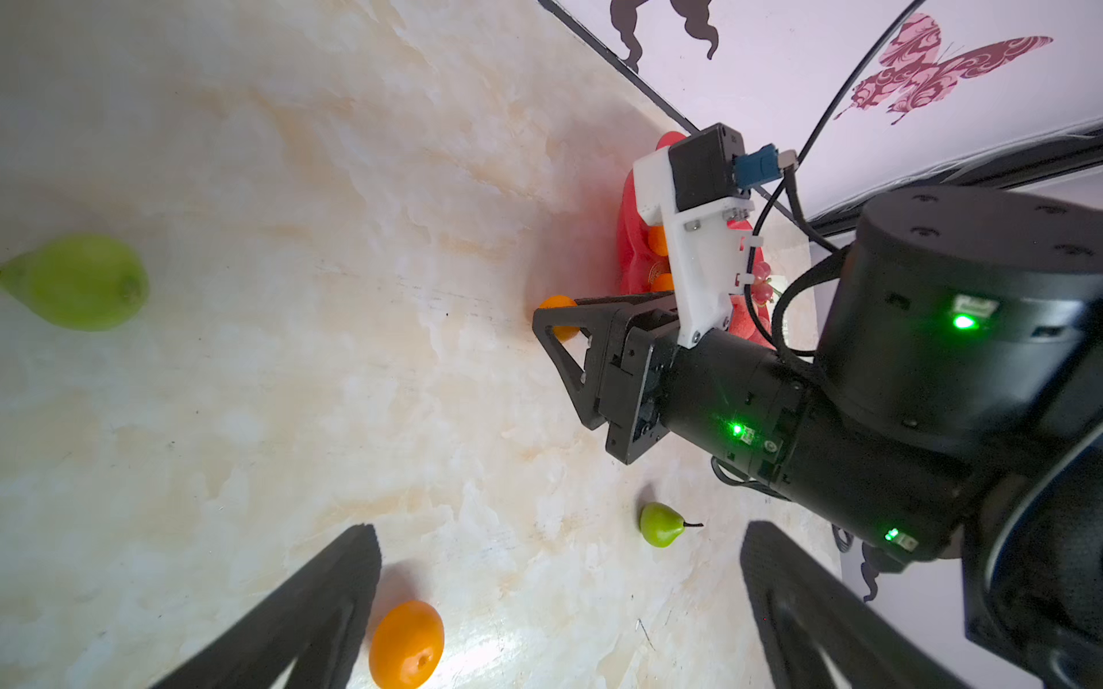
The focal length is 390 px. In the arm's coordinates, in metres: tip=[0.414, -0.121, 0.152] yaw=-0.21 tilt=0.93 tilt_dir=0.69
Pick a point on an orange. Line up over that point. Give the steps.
Orange: pixel (408, 642)
Going straight down, the gripper lands at: (379, 484)
Error right in the picture ≈ 0.011 m
Error up in the picture ≈ -0.062 m
Picture right, in the arm's axes = (cos(yaw), sin(yaw)) = (cos(-0.21), sin(-0.21)) = (0.978, -0.208)
Picture up, in the arm's axes = (-sin(yaw), cos(yaw)) = (0.208, 0.978)
Move = error right × picture right + error up × picture up = 0.011 × (0.978, -0.208) + (-0.062) × (0.208, 0.978) = (-0.002, -0.063) m
New position = tip + move = (0.414, -0.121) + (-0.002, -0.063) = (0.412, -0.184) m
Distance to move = √((-0.002)² + (-0.063)²) = 0.063 m
Lined up to begin with (within 0.02 m)? 0.063 ≥ 0.02, so no
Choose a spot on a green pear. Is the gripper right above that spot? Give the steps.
Green pear: pixel (664, 525)
Going straight down, the gripper lands at: (379, 484)
Error right in the picture ≈ 0.212 m
Error up in the picture ≈ -0.047 m
Picture right, in the arm's axes = (cos(yaw), sin(yaw)) = (cos(-0.21), sin(-0.21)) = (0.978, -0.208)
Picture up, in the arm's axes = (-sin(yaw), cos(yaw)) = (0.208, 0.978)
Move = error right × picture right + error up × picture up = 0.212 × (0.978, -0.208) + (-0.047) × (0.208, 0.978) = (0.198, -0.090) m
New position = tip + move = (0.414, -0.121) + (0.198, -0.090) = (0.612, -0.211) m
Distance to move = √(0.198² + (-0.090)²) = 0.217 m
Lined up (within 0.02 m)? 0.217 ≥ 0.02, so no
